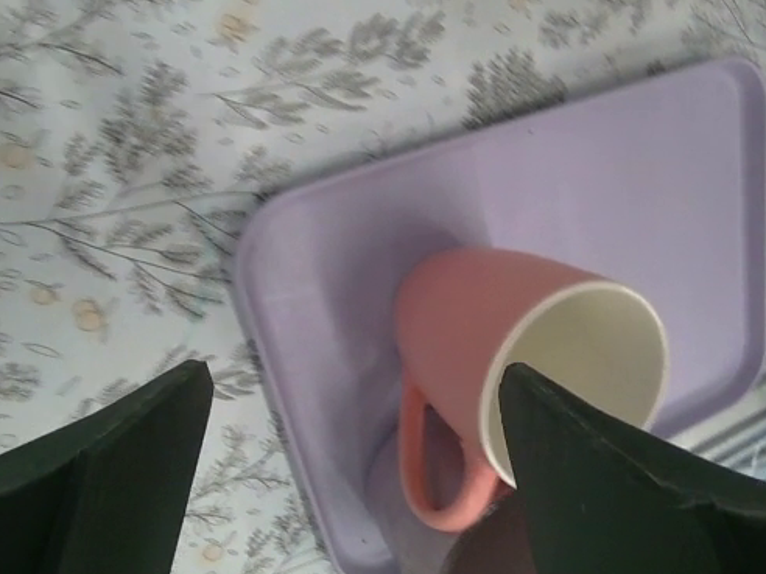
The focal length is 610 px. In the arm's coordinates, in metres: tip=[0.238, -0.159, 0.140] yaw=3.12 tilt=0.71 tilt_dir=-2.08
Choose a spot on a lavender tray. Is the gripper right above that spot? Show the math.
Lavender tray: pixel (632, 184)
Where the gripper would land: (250, 270)
Error right in the image ≈ 0.208 m
Error up in the image ≈ 0.031 m
Image right, in the arm's axes = (cos(yaw), sin(yaw)) = (cos(3.12), sin(3.12)) = (-1.000, 0.022)
Image up, in the arm's axes = (-sin(yaw), cos(yaw)) = (-0.022, -1.000)
Move = error right × image right + error up × image up = 0.208 × (-1.000, 0.022) + 0.031 × (-0.022, -1.000) = (-0.209, -0.026) m
Target = tip + move = (0.238, -0.159) + (-0.209, -0.026) = (0.029, -0.185) m
Distance to move = √((-0.209)² + (-0.026)²) = 0.211 m
Lined up (within 0.02 m)? 0.211 ≥ 0.02, so no
